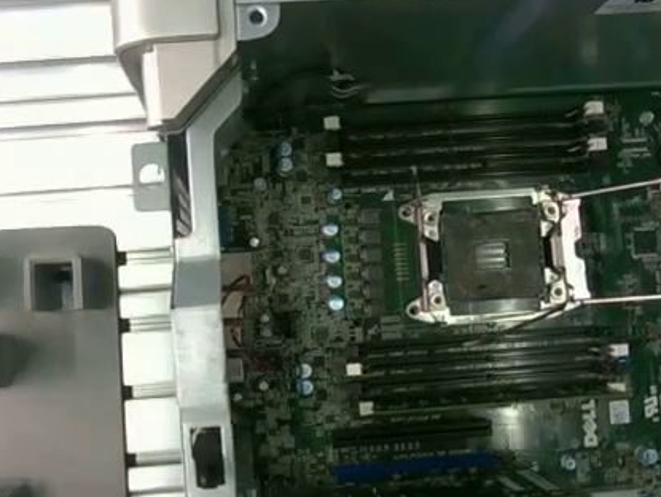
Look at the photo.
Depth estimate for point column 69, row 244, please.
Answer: Approximately 35.6 cm.
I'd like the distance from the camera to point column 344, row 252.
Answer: Approximately 36.5 cm.
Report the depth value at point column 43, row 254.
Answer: Approximately 35.3 cm.
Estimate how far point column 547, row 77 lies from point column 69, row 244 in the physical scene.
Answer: Approximately 28.4 cm.
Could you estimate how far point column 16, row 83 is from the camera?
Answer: Approximately 36.5 cm.
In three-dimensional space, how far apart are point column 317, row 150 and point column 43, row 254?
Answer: Approximately 17.0 cm.
